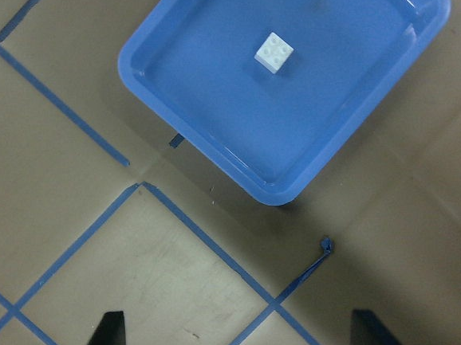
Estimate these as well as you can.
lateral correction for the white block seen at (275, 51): 6.8 cm right.
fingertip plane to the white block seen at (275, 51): 31.9 cm.
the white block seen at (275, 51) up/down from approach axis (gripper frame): 18.8 cm up.
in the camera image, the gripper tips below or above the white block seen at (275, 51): Below.
